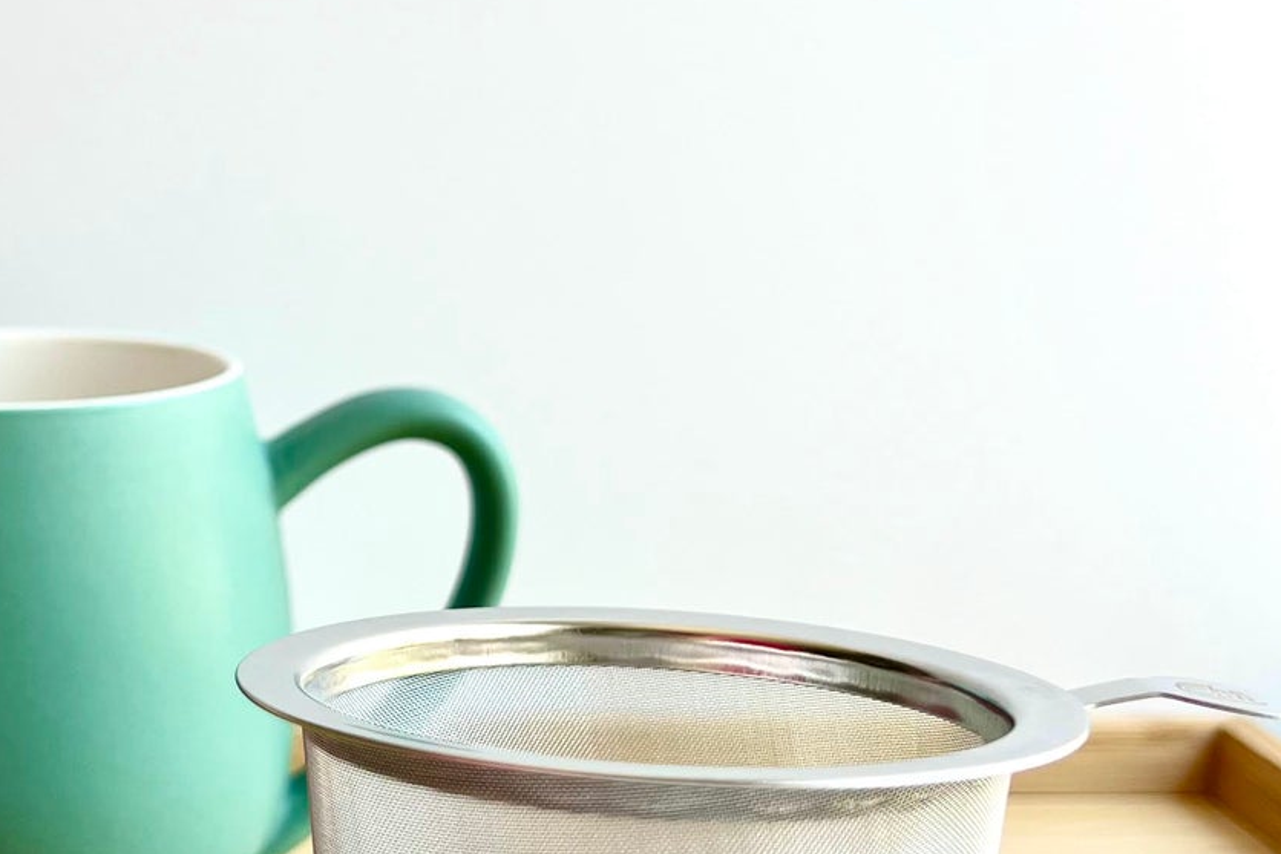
farther target (the green ceramic mug, the infuser metal rim at [748, 637]) = the green ceramic mug
direct distance the infuser metal rim at [748, 637]–the green ceramic mug at [16, 637] = 12cm
